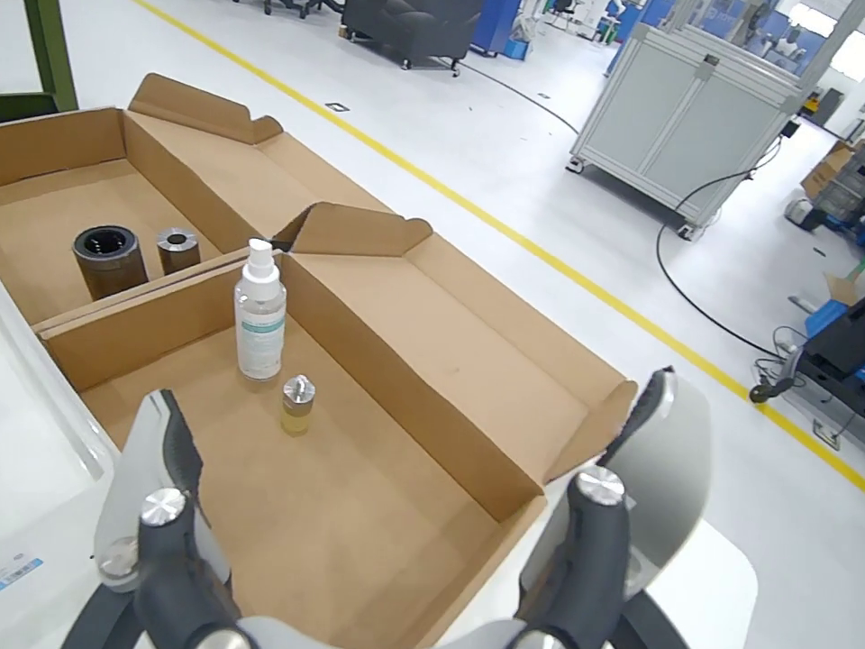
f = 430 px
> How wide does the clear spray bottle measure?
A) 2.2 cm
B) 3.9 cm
B
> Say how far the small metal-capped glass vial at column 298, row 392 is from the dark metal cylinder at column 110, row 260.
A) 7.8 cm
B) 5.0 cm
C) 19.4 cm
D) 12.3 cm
C
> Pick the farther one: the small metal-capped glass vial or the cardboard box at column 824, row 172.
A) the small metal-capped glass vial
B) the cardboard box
B
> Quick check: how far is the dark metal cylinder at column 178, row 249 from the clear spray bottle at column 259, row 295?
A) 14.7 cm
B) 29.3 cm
A
